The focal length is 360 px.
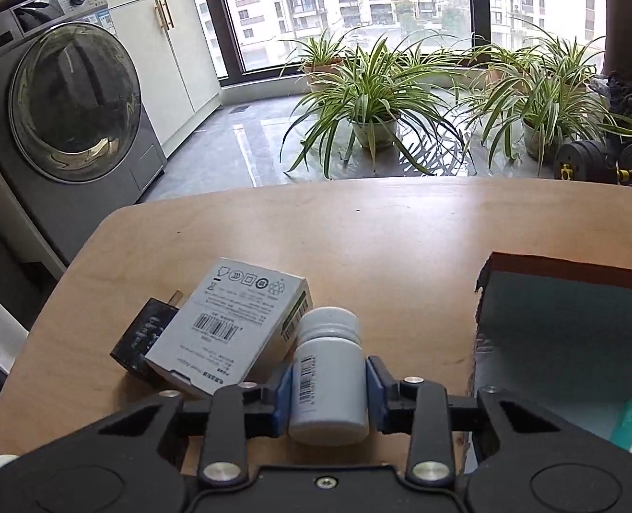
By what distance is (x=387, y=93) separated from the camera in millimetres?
885

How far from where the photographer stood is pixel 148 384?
17.6 centimetres

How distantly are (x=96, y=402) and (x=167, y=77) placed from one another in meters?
1.39

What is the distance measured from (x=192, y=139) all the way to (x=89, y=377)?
1441 mm

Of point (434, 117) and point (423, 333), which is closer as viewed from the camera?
point (423, 333)

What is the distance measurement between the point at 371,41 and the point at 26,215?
149.1 centimetres

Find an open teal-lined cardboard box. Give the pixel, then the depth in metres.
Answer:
[587, 344], 0.136 metres

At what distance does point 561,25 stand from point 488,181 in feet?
5.26

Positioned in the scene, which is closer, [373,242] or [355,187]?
[373,242]

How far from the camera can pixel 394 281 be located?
198 millimetres

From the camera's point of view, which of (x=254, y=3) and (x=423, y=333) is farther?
(x=254, y=3)

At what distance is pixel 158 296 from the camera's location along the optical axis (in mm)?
229

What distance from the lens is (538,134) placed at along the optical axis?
2.547 ft

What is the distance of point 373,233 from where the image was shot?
0.23 m

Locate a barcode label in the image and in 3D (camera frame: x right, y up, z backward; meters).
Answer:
(307,380), at (-0.003, -0.044, -0.121)

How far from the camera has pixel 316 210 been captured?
0.850ft

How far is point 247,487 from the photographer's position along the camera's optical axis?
0.05 metres

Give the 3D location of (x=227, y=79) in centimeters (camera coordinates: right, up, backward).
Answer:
(-45.5, 91.3, -163.9)

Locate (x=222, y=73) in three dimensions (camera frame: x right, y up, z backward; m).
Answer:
(-0.479, 0.942, -1.621)

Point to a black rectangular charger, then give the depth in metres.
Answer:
(142, 335), 0.178 metres
